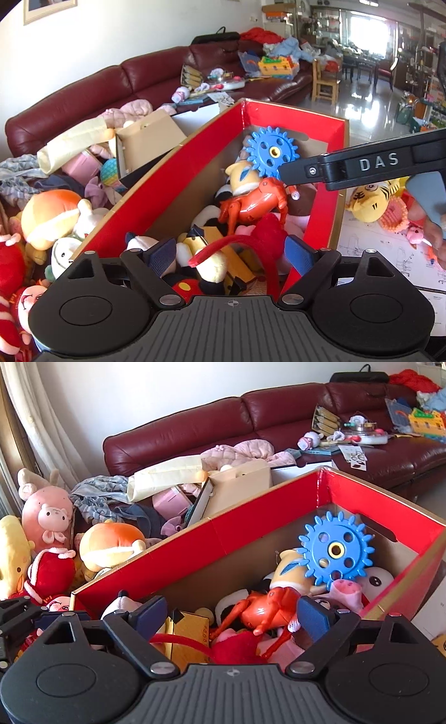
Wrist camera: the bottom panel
**Check: the point at <191, 389> nearer than 200 centimeters to camera?
(A) Yes (B) No**
A

**Check: the dark red sofa at <258, 416> nearer than 200 centimeters to camera?
(A) No (B) Yes**
B

**Check: the point at <185, 469> nearer than 70 centimeters to camera?
(A) No (B) Yes**
A

**Check: the point at <32, 505> nearer than 38 centimeters to camera?
(A) No (B) Yes**
A

**Check: the point at <311, 508> nearer than 90 centimeters to camera?
(A) Yes (B) No**
A

